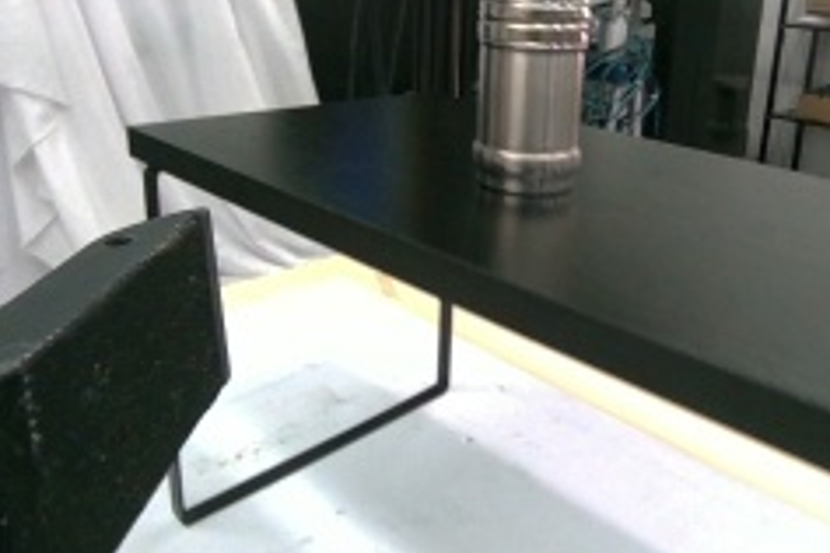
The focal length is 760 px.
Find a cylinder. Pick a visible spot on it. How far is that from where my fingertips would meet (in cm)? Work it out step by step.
Where the fingertips would meet: pixel (578, 234), depth ≈ 11.2 cm
Cylinder: pixel (537, 12), depth ≈ 27.2 cm
Forward = object depth - fingertip depth = 27.2 - 11.2 = 16.0 cm
Right of the fingertips ≈ -0.2 cm
Down from the fingertips ≈ -7.0 cm
Distance = √(forward² + right² + down²) = √(16.0² + (-0.2)² + (-7.0)²) = 17.5 cm
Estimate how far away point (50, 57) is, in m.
1.60
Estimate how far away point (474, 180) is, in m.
0.31
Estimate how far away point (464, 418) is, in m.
0.52
